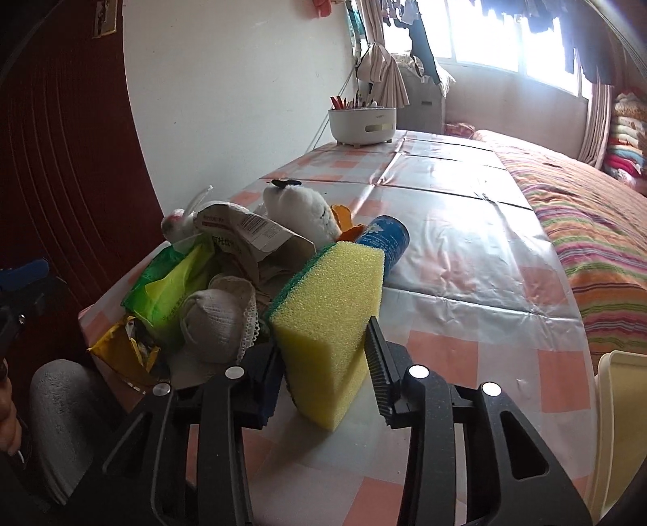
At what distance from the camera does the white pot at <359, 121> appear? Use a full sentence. The scene depth at the white pot at <359, 121> is 62.3 cm.
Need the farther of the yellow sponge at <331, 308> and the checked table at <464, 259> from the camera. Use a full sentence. Of the yellow sponge at <331, 308> and the checked table at <464, 259>, the camera is farther from the checked table.
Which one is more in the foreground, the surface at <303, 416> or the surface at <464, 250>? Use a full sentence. In the comparison between the surface at <303, 416> and the surface at <464, 250>, the closer to the camera is the surface at <303, 416>.
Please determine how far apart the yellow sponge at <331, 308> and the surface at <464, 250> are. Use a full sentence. The surface at <464, 250> lies at a distance from the yellow sponge at <331, 308> of about 22.1 cm.
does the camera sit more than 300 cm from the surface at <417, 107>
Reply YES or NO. NO
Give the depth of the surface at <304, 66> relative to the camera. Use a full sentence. The surface at <304, 66> lies at roughly 83.8 cm from the camera.
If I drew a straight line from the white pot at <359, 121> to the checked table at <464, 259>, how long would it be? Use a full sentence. The checked table at <464, 259> lies at a distance from the white pot at <359, 121> of about 56.3 cm.
